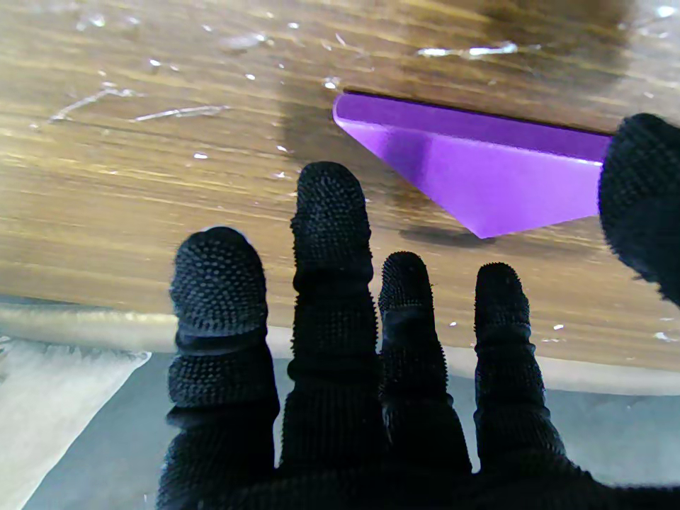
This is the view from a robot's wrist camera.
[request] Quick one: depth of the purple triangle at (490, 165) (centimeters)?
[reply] Estimated at 9.1 cm.
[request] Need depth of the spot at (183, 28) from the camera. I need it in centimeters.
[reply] The spot at (183, 28) sits about 8.0 cm away.
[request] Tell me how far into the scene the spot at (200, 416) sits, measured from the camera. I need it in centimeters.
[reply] 9.7 cm, roughly.
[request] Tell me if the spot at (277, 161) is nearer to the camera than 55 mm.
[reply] no
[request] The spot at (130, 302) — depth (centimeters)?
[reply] About 34.1 cm.
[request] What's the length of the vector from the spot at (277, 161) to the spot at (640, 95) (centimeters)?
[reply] I get 9.4 cm.
